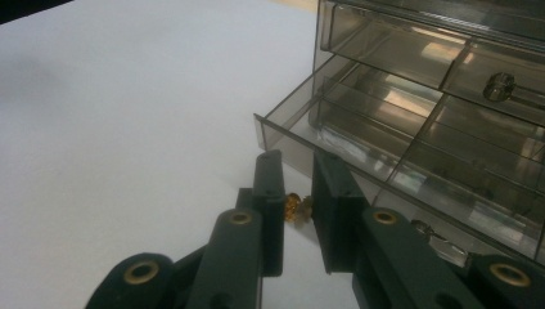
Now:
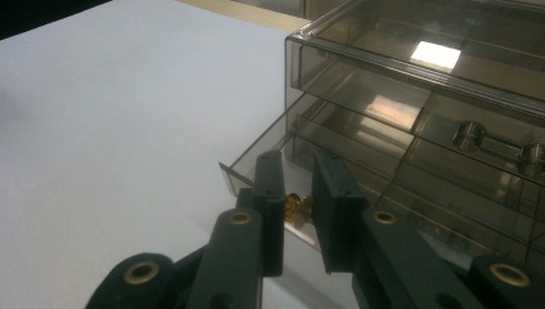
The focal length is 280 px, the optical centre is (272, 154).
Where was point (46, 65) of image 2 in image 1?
[74, 37]
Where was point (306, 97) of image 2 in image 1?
[336, 59]
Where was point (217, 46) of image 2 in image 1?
[239, 24]
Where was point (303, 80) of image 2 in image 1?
[334, 41]
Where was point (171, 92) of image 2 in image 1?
[196, 64]
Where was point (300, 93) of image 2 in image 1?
[329, 55]
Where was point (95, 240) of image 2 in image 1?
[130, 192]
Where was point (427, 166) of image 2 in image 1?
[454, 123]
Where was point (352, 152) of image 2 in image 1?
[379, 114]
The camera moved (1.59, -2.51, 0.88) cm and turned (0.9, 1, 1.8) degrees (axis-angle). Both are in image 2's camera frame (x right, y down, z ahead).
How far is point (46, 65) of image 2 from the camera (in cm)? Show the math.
Match in image 1: (74, 37)
Lens distortion: small
Without the rotation = (74, 37) rotated by (-0.9, -1, -1.8) degrees = (64, 47)
Disparity in x = 64 - 46 = 18 px
Pixels from centre = 64 - 272 = -208 px
Depth = (focal length * move right - pixels from centre * move ahead) / disparity = (280 * 1.59 - (-208) * 0.88) / 18 = (445.2 - (-183.04)) / 18 = 628.24 / 18 = 34.9 cm
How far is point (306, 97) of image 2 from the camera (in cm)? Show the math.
Match in image 1: (336, 59)
Lens distortion: small
Without the rotation = (336, 59) rotated by (-0.9, -1, -1.8) degrees = (328, 62)
Disparity in y = 62 - 97 = -35 px
Pixels from centre = 62 - 154 = -92 px
Depth = (focal length * move down - pixels from centre * move ahead) / disparity = (280 * (-2.51) - (-92) * 0.88) / (-35) = (-702.8 - (-80.96)) / (-35) = -621.84 / (-35) = 17.8 cm
